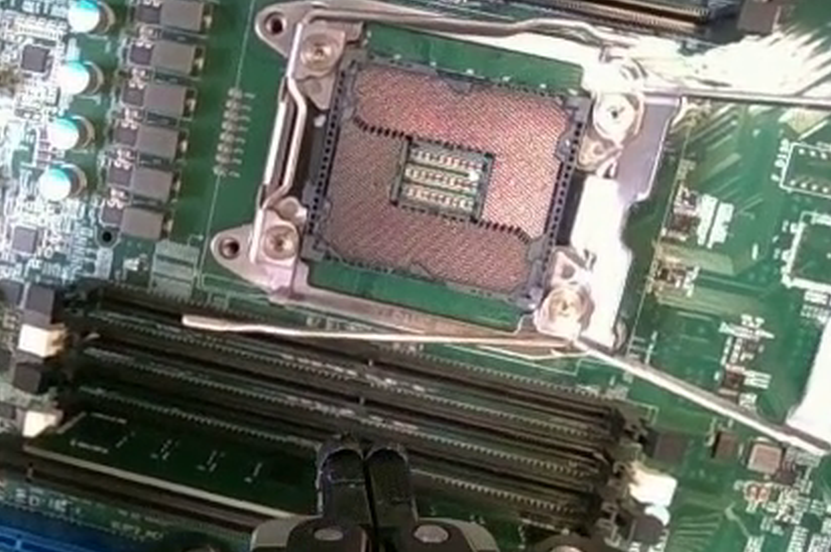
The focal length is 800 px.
Width across the open processor socket seen at 450,174, please. Report lengths in centimeters.

6 cm

What's the distance from my viewpoint to the open processor socket seen at 450,174, in centimeters?

19 cm

the depth at the green motherboard seen at 791,254, in centimeters?

18 cm

